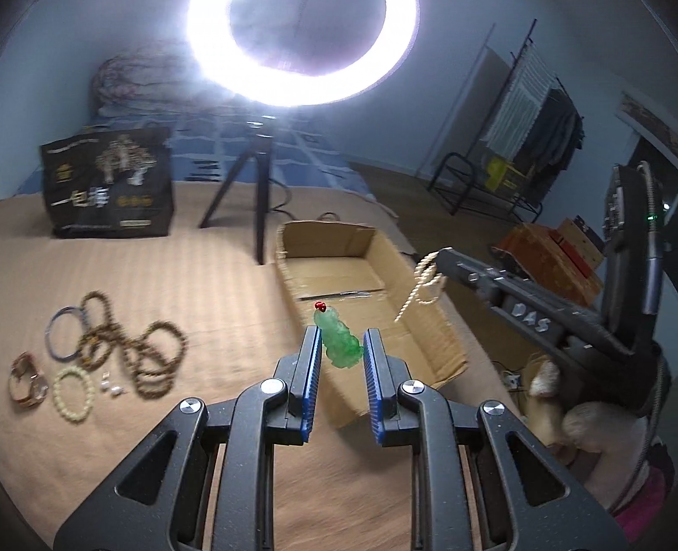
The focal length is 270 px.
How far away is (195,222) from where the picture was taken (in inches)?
15.11

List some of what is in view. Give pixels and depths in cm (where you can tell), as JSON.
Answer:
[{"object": "necklace", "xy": [420, 286]}, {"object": "open cardboard box", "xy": [431, 336], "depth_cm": 33.5}, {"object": "ring light tripod", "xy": [262, 190]}, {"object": "black bag", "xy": [107, 184]}, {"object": "watch", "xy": [28, 379]}, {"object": "cream bead bracelet", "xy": [72, 394]}]

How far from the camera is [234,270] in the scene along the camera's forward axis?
348mm

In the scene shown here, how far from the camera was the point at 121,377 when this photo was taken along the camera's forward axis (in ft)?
0.625

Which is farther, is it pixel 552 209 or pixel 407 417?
pixel 552 209

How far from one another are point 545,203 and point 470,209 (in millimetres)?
1239

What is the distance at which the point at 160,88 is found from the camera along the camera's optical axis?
0.633 m

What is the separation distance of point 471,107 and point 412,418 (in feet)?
7.826

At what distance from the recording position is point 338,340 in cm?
11.6

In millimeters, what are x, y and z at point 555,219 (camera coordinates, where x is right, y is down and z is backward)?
(2308, -581, -2133)

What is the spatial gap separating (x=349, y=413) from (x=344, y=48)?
1.258 ft

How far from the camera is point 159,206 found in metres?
0.312

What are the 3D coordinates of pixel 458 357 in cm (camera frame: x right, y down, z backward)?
(14.5, 9.9, -29.2)

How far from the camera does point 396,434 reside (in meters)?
0.064

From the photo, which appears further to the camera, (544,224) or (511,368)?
(544,224)

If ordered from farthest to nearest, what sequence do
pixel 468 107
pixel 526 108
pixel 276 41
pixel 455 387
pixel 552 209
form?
pixel 552 209 > pixel 468 107 > pixel 526 108 > pixel 455 387 > pixel 276 41

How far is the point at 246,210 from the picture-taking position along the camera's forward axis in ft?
1.472

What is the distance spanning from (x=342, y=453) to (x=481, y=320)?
980 mm
